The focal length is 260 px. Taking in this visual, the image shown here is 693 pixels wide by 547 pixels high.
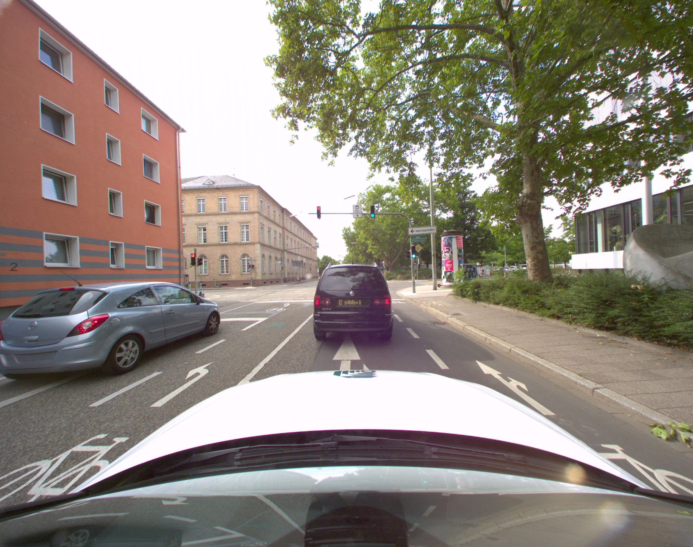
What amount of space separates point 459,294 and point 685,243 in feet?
24.4

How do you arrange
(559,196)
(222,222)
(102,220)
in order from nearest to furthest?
(559,196) < (102,220) < (222,222)

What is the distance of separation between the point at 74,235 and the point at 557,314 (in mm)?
18373

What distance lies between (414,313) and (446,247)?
10922 mm

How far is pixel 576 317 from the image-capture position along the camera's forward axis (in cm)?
593

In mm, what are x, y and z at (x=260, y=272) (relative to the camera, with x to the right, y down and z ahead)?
(-12477, 64, 35596)

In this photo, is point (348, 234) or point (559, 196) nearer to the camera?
point (559, 196)

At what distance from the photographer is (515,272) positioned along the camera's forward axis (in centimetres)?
1022

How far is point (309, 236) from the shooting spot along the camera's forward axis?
244ft

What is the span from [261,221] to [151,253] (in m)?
20.9

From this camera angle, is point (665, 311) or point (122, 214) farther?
point (122, 214)

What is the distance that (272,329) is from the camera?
279 inches

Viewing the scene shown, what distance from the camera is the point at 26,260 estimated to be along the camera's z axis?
9836 mm

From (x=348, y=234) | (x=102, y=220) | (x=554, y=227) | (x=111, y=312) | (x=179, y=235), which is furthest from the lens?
(x=348, y=234)

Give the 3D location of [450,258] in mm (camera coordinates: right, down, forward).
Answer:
(7153, -937, 18807)

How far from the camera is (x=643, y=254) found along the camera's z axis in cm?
488

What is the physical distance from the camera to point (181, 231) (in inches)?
746

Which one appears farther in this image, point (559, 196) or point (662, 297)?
point (559, 196)

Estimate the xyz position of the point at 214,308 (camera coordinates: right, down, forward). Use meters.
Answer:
(-3.52, 0.92, 6.70)

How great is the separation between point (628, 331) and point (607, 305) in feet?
1.77

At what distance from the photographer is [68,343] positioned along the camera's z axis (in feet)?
11.5

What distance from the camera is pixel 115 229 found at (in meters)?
13.6

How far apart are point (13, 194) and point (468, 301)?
704 inches
